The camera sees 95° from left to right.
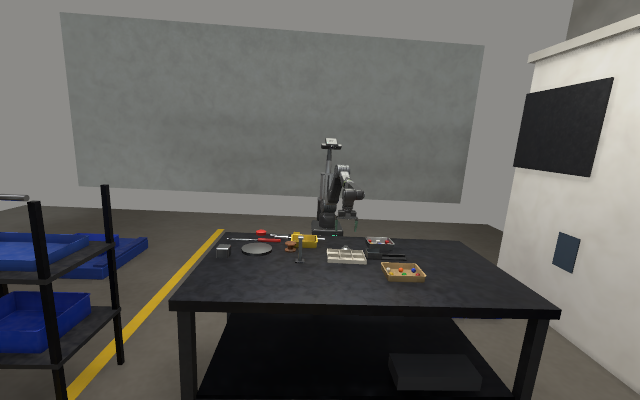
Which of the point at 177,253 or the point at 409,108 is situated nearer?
the point at 177,253

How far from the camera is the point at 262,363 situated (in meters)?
1.584

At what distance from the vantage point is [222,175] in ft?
25.105

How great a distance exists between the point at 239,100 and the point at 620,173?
22.950ft

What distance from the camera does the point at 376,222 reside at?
18.857ft

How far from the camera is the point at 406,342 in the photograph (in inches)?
71.53

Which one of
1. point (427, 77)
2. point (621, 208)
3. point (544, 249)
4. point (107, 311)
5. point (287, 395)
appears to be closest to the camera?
point (287, 395)

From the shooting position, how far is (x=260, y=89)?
23.843 feet

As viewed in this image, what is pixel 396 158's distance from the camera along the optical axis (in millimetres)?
7783

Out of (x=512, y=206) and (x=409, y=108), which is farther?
(x=409, y=108)

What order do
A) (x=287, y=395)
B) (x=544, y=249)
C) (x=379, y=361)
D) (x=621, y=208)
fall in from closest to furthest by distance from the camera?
(x=287, y=395) → (x=379, y=361) → (x=621, y=208) → (x=544, y=249)

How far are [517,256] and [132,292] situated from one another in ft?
12.697

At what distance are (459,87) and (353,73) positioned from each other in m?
2.720

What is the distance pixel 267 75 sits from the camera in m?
7.209

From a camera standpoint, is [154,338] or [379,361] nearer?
[379,361]

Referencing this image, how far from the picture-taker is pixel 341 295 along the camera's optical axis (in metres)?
1.329

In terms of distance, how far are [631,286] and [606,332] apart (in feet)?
1.347

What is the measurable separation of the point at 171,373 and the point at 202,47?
718.9 cm

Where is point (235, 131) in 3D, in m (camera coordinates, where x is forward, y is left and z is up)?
(7.443, 2.121, 1.720)

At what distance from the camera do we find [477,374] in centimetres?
147.3

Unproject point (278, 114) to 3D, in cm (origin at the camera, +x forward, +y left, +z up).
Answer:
(740.9, 103.7, 213.7)

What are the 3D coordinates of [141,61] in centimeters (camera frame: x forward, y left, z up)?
(700.9, 422.1, 327.5)

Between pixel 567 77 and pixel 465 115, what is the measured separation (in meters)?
5.397
